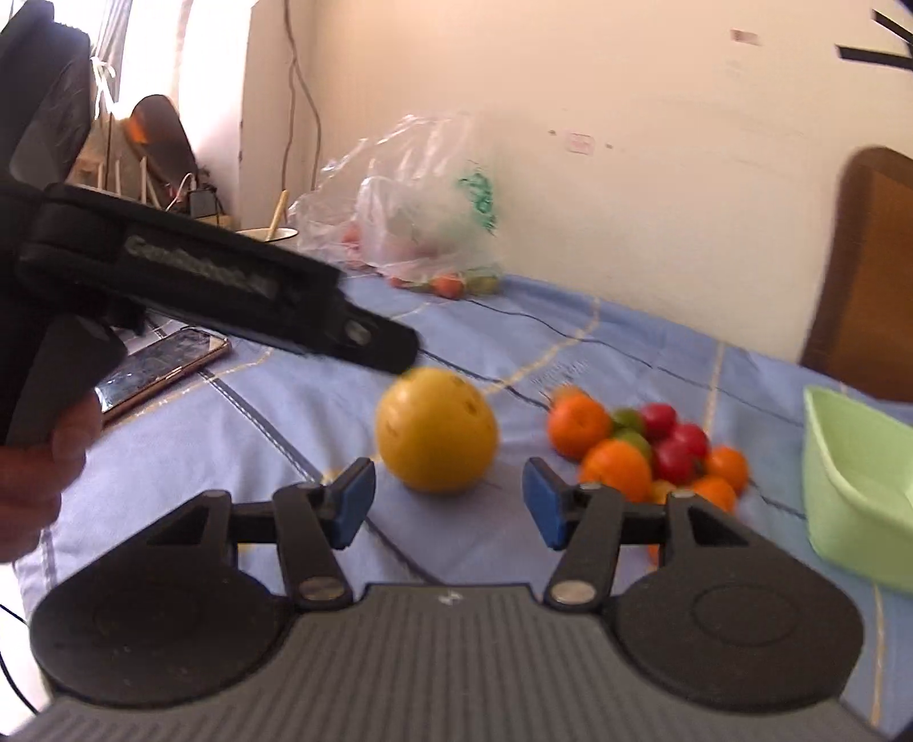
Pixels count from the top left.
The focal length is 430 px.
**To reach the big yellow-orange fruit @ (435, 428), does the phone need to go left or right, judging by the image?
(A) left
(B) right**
(B)

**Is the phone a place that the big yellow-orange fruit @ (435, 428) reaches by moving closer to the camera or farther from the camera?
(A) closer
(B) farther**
(B)

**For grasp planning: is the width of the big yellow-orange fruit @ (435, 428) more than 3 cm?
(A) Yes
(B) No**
(A)

